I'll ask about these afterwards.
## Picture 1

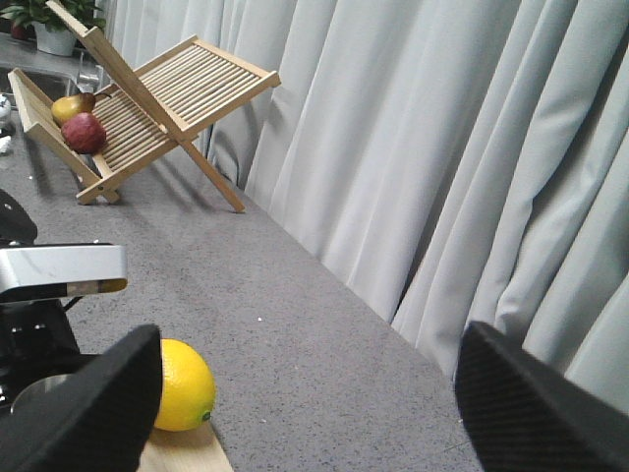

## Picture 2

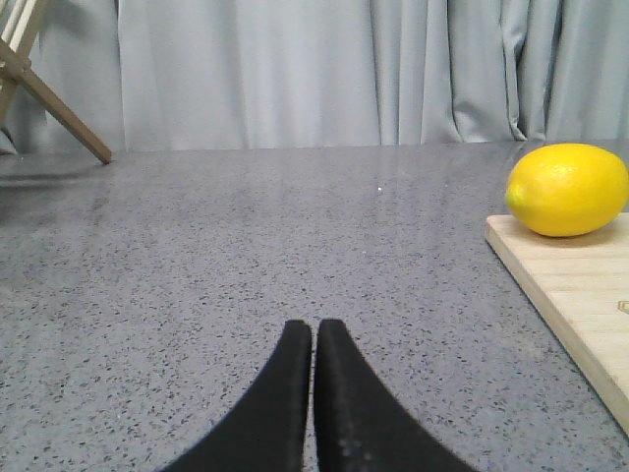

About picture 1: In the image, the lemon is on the left.
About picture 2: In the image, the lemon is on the right.
